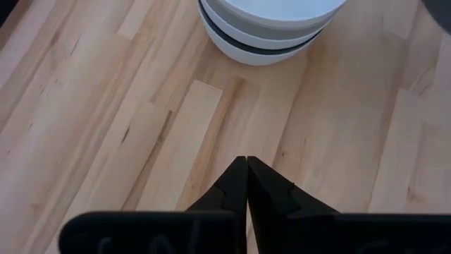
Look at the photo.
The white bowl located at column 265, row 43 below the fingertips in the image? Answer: No
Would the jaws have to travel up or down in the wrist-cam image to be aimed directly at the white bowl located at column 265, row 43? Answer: Up
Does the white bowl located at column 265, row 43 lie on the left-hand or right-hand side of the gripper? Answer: Right
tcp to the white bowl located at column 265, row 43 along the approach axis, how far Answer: Roughly 5.5 inches
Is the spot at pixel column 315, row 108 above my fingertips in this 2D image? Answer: Yes
